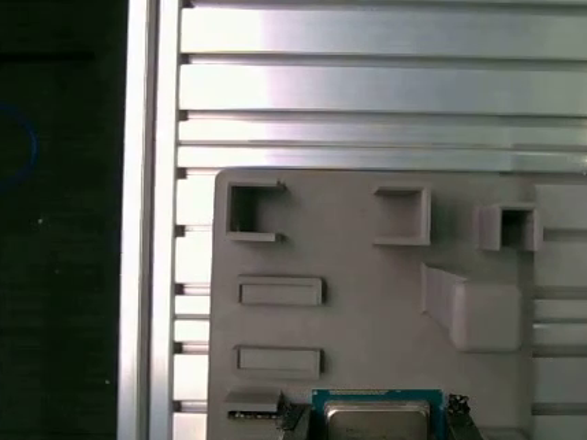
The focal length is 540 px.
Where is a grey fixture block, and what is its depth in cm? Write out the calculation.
Pixel: (478, 311)
Opposite edges: (472, 280), (472, 351)
Apparent size = 351 - 280 = 71 px
Actual size ≈ 3.0 cm
Distance = focal length * actual size / apparent size = 540 * 3.0 / 71 = 22.8 cm
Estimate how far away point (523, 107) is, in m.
0.377
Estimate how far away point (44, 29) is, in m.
1.221
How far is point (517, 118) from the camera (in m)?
0.377
